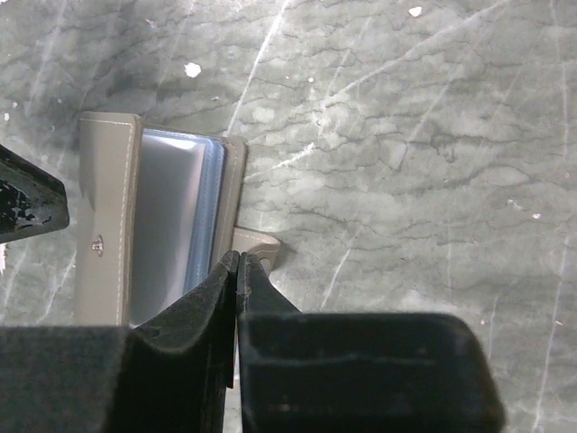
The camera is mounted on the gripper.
- Is the fingertip distance to the card holder near (109, 130) shorter than 3cm?
- no
